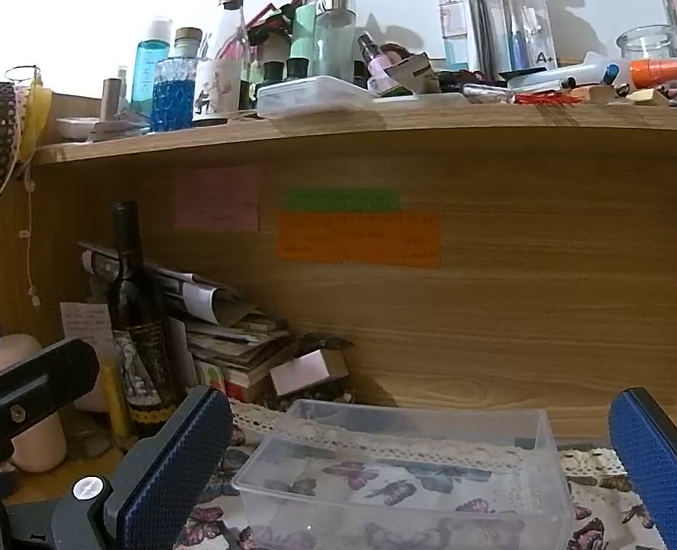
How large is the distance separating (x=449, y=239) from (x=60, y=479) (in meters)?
0.536

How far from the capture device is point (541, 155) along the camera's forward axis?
0.435m

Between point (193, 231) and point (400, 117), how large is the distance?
0.428 meters

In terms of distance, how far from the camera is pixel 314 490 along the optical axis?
413 mm

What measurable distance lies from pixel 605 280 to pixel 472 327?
6.35 inches

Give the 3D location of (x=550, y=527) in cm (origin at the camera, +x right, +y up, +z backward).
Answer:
(13.8, -17.7, -25.1)

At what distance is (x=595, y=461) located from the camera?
0.390m

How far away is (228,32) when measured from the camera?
37.2cm

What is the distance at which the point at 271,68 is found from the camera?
415 mm

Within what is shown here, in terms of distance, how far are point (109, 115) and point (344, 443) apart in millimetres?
451

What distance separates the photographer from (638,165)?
1.289 feet

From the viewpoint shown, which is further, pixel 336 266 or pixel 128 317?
pixel 336 266

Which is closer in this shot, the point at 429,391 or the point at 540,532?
the point at 540,532

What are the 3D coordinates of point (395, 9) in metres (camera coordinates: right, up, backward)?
(0.058, 0.324, -0.482)

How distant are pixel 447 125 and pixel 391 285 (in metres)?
0.282

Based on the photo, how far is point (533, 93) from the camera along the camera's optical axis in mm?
254

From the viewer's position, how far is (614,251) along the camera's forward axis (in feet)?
1.383

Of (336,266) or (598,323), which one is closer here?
(598,323)

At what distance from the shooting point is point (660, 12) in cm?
35.9

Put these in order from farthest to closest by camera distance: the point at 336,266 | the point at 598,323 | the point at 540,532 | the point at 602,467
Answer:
the point at 336,266
the point at 598,323
the point at 602,467
the point at 540,532

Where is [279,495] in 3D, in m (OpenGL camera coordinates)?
(-0.049, -0.163, -0.308)

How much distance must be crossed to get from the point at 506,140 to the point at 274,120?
7.13 inches

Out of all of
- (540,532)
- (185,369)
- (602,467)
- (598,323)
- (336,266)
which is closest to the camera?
(540,532)
